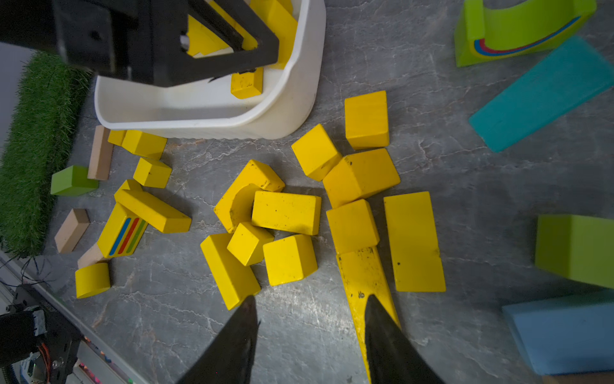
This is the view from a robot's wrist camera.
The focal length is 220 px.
From where the picture was taken, the spot at pixel 224,87 is about 243 millimetres away.
Comparing the spot at pixel 547,111 with the spot at pixel 226,200, the object at greater depth is the spot at pixel 226,200.
From where the picture was taken, the spot at pixel 95,269 is about 272 millimetres away.
